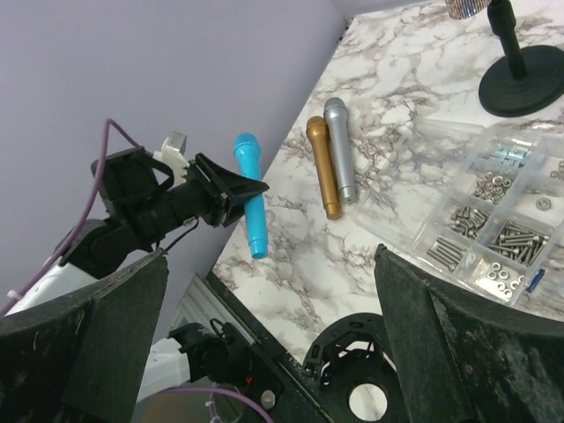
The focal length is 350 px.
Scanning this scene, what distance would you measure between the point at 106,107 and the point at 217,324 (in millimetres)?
477

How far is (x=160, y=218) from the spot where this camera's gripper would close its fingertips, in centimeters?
33.2

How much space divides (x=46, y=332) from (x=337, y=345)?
231 mm

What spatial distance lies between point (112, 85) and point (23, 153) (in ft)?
0.63

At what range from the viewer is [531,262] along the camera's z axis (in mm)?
387

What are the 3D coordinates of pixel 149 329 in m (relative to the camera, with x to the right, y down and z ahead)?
(-0.051, 0.044, 0.129)

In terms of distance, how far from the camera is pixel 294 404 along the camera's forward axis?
1.741ft

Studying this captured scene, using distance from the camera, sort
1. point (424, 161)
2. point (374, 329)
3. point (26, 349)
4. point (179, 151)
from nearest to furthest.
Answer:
point (26, 349)
point (374, 329)
point (179, 151)
point (424, 161)

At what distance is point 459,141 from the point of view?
51.7 cm

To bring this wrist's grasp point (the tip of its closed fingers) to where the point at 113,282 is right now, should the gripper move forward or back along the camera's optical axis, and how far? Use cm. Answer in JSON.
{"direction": "back", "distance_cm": 4.1}

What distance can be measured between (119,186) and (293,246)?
0.35 m

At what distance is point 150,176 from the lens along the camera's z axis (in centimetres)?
43.2

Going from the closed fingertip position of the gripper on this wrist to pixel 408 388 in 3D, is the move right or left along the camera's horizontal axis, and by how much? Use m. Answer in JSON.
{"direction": "right", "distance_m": 0.047}

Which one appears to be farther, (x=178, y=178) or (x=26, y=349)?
(x=178, y=178)

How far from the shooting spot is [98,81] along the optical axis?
0.61 m

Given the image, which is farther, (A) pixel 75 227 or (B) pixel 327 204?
(B) pixel 327 204

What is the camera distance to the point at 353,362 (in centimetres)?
28.8

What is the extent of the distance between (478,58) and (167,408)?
2.887 feet

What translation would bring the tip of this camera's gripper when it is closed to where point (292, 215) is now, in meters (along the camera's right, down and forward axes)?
(0.022, -0.015, 0.555)

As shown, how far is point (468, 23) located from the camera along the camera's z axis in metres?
0.59

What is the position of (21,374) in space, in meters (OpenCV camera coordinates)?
(-0.052, 0.032, 0.067)

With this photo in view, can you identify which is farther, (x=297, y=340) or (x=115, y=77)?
(x=115, y=77)

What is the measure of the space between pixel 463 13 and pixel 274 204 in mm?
495

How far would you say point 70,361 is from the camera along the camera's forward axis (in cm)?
8.2

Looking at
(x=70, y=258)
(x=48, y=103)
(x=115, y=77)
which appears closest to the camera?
(x=70, y=258)

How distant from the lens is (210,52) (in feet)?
2.33

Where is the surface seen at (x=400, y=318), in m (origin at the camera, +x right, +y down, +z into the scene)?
(0.040, 0.036, 0.118)
